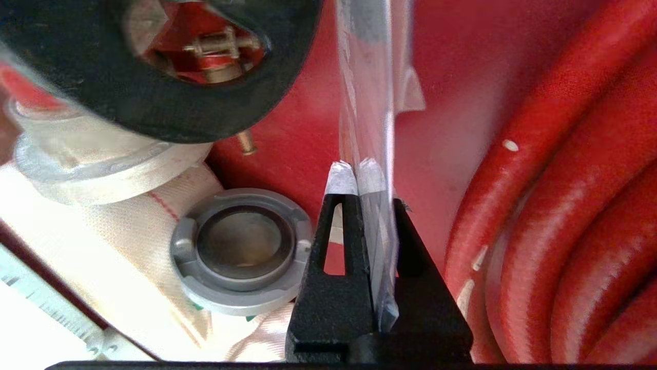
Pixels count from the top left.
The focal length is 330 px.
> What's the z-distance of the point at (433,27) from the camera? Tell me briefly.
Depth: 145 mm.
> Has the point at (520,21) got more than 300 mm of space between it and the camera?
No
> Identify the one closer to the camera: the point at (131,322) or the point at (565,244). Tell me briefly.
That would be the point at (565,244).
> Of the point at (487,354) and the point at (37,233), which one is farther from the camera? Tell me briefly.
It's the point at (37,233).
